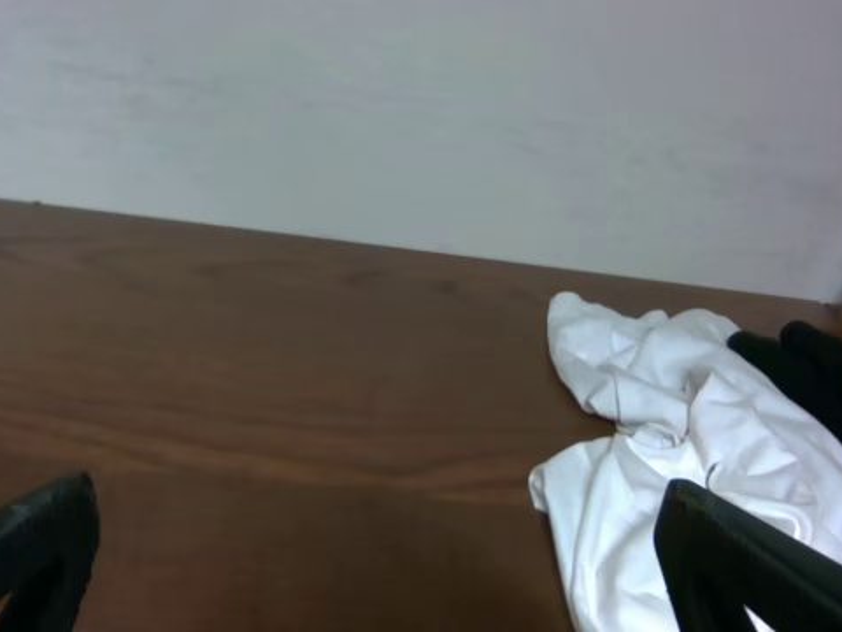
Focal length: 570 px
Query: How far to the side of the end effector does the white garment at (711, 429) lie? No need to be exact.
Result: Maybe 0.21 metres to the right.
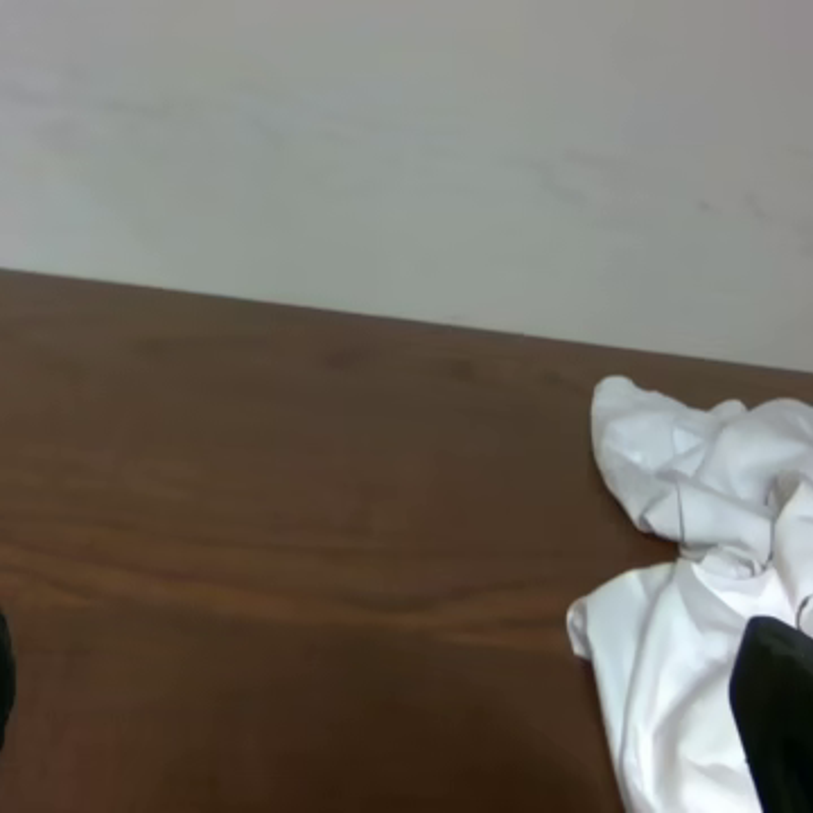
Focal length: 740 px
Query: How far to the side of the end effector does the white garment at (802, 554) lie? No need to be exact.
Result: Maybe 0.21 metres to the right.
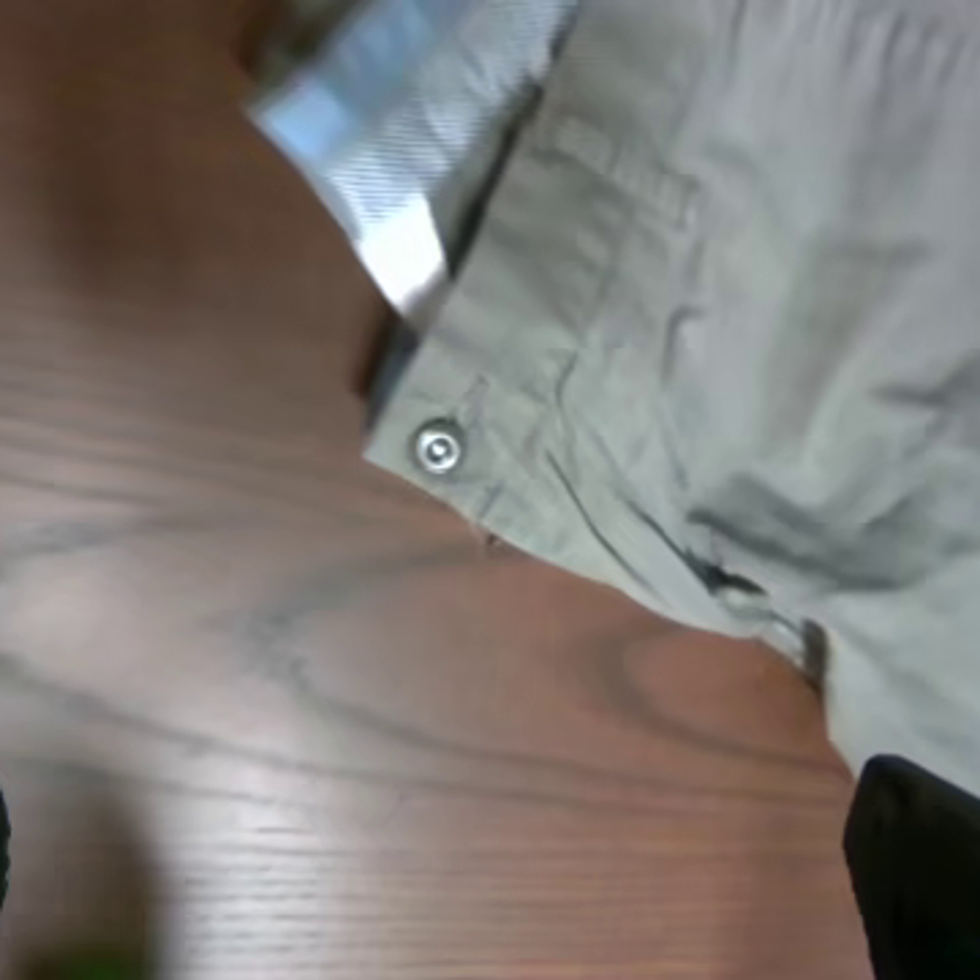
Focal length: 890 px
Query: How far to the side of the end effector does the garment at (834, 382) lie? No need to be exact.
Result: Maybe 0.14 metres to the right.
